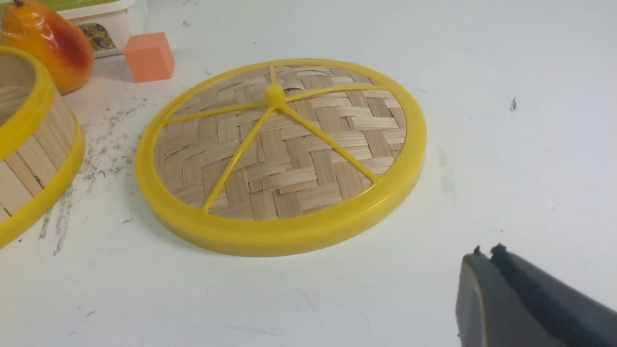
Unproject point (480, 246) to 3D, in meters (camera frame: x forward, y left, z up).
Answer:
(0.264, -0.103, -0.042)

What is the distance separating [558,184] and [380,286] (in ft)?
0.46

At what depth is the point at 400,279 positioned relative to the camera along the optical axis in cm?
25.6

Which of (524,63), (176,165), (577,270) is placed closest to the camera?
(577,270)

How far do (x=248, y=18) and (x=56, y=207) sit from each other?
0.31 meters

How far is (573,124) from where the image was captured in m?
0.33

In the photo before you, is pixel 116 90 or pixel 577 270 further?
pixel 116 90

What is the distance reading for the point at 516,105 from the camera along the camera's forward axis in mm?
351

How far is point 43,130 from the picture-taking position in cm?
32.3

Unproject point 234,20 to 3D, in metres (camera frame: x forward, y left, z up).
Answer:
(0.531, 0.091, 0.190)

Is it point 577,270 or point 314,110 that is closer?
point 577,270

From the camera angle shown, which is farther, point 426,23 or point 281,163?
point 426,23

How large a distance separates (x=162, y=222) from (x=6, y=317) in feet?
0.35

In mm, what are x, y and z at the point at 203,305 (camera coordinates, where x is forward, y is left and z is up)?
(260, 63, -76)

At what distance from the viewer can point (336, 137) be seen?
30.6 cm

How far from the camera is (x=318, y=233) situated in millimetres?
265

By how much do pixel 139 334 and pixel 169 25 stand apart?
1.338ft

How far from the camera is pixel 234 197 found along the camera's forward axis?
28.4cm

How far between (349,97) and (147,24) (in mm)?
341

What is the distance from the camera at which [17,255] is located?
30.6cm

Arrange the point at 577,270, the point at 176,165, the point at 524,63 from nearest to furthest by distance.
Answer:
the point at 577,270 → the point at 176,165 → the point at 524,63

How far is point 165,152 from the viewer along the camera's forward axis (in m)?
0.33

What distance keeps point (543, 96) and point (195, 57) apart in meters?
0.34
